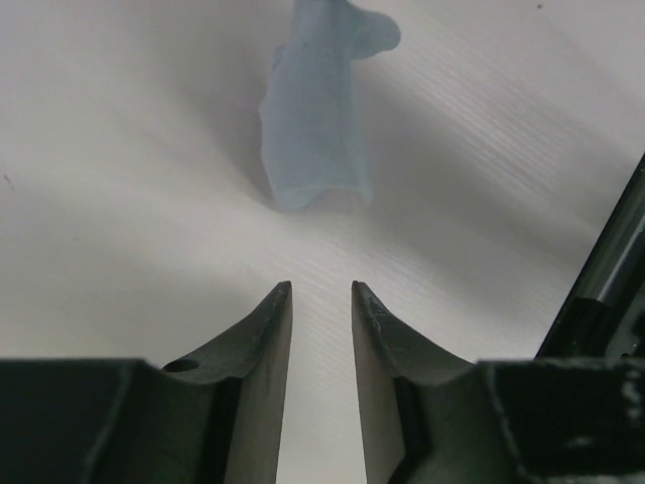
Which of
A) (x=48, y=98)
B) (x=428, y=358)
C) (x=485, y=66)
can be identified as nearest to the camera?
(x=428, y=358)

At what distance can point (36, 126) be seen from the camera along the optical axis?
21.0cm

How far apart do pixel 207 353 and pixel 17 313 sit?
7.36 inches

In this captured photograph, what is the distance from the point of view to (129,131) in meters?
0.215

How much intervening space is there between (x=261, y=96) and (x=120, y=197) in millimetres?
96

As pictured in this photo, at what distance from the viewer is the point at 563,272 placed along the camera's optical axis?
0.246 m

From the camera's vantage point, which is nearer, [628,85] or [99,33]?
[99,33]

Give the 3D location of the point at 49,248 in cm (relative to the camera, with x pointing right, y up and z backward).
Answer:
(-14.8, -0.2, -20.9)

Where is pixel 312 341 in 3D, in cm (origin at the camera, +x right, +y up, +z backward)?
(-0.7, -5.5, -22.6)

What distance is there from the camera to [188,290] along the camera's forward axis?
0.715 feet

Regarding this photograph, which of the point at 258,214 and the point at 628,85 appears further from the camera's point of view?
the point at 628,85

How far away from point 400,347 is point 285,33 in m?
0.206

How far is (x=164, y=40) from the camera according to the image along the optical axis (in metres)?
0.219

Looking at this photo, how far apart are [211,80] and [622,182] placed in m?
0.264

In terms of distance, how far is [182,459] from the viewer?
0.149 ft

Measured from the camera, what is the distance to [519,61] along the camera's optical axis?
24.4 centimetres

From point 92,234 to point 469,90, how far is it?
23.4 cm

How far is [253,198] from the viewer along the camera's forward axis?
22.3 centimetres

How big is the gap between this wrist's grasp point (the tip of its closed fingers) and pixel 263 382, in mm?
72

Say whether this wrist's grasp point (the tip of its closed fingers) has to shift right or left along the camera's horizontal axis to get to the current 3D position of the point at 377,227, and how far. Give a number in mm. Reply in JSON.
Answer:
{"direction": "right", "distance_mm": 32}

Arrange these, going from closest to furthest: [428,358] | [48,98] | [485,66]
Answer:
1. [428,358]
2. [48,98]
3. [485,66]

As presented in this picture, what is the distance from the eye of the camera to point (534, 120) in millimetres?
245

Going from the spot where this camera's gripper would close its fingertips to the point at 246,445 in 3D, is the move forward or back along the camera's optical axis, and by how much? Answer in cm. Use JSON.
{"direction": "back", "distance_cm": 8.4}

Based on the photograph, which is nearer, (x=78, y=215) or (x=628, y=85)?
(x=78, y=215)

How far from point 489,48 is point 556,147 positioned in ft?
0.246

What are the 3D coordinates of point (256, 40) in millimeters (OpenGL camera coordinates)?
(-40, 117, -225)

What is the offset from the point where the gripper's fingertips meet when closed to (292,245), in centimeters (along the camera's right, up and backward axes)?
(-1.7, 1.8, -7.6)
